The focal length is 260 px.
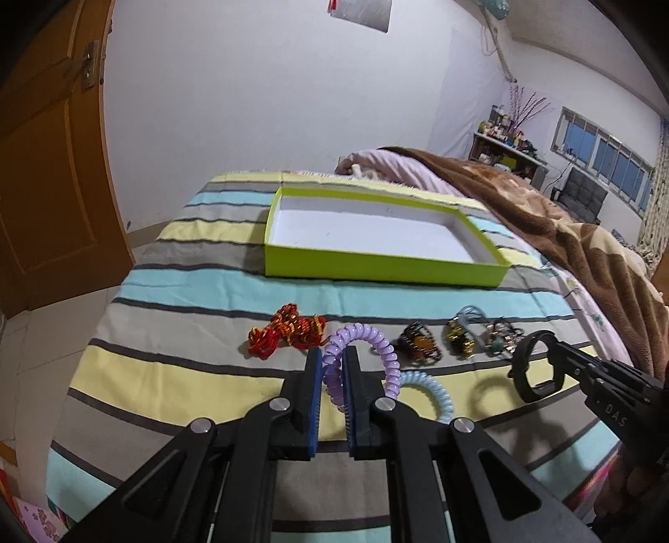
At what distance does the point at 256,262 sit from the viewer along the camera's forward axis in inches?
9.92

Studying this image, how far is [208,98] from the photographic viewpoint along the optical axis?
83.6 centimetres

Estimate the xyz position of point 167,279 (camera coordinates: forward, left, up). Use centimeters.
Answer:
(21.6, 16.0, 0.8)

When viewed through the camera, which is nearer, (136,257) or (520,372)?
(520,372)

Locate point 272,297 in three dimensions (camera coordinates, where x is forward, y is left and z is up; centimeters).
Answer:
(22.0, 5.0, -0.9)

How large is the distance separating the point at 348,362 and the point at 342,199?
0.287 m

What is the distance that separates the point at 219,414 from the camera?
13.8cm

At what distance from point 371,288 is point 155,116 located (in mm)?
1229

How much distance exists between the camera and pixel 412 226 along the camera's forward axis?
0.358 m

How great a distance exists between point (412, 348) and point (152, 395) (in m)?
0.190

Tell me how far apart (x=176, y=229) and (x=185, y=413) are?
0.794ft

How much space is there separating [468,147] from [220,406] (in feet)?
8.814

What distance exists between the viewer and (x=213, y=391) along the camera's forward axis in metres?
0.149

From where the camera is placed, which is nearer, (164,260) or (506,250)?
(164,260)

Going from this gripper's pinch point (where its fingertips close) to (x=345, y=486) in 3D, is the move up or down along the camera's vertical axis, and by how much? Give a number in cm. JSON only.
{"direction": "down", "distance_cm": 7.9}

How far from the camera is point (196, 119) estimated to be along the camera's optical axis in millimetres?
874

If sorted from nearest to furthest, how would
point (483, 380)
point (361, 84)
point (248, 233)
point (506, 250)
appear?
point (483, 380)
point (248, 233)
point (506, 250)
point (361, 84)

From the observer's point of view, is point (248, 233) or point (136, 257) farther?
point (136, 257)

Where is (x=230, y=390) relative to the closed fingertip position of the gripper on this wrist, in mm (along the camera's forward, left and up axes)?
(22, 66, -34)

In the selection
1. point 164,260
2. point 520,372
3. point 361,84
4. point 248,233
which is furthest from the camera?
point 361,84

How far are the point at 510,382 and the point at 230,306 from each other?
0.257m

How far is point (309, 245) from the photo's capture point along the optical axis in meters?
0.282

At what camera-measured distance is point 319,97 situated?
1.098 metres

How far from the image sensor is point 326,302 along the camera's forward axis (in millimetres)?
225

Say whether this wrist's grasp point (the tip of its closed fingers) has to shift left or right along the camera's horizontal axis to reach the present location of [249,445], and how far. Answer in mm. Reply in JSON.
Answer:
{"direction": "left", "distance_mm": 20}

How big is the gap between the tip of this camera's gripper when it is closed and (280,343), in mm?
69

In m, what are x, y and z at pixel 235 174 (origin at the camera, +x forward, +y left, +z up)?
(0.446, 0.187, 0.222)
